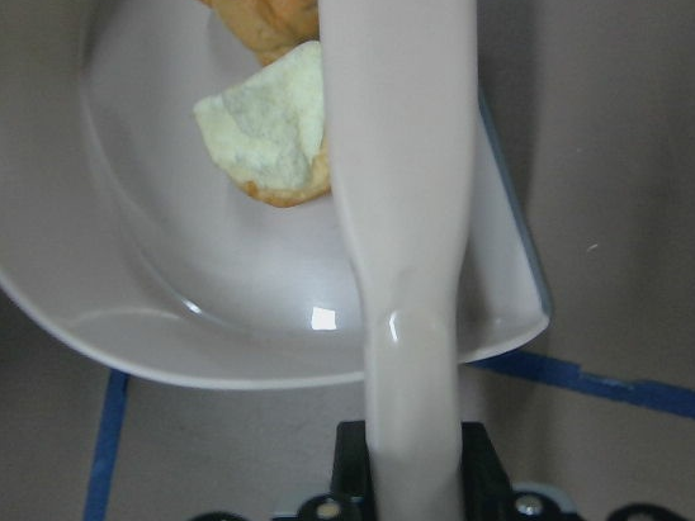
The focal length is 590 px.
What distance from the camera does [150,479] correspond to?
256 millimetres

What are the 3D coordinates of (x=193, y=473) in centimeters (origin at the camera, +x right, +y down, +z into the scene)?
(-6.5, 8.9, 25.2)

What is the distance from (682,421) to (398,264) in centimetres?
13.9

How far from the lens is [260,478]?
0.804 feet

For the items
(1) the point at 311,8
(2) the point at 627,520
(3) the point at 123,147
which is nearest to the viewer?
(2) the point at 627,520

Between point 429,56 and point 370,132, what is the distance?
0.023 meters

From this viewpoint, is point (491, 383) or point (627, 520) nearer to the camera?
point (627, 520)

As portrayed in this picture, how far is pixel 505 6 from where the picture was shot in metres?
0.223

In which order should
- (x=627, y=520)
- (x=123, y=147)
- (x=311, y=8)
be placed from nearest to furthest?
(x=627, y=520), (x=311, y=8), (x=123, y=147)

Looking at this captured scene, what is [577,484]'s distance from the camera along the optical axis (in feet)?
0.711

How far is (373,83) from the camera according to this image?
141mm

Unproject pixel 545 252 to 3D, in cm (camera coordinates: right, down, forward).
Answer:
(7.5, -0.3, 21.9)

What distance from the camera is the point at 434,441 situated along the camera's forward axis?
137 mm

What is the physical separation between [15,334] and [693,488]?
284 millimetres

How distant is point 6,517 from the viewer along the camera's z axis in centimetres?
27.3

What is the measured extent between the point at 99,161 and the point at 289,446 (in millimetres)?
142

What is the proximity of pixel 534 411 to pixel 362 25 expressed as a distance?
154mm

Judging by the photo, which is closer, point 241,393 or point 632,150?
point 632,150

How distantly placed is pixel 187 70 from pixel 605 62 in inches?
6.37

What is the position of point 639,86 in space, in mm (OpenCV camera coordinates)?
(107, -64, 212)

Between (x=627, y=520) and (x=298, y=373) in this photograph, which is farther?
(x=298, y=373)

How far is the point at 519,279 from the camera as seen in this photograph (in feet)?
0.721

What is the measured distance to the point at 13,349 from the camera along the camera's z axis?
27.1cm
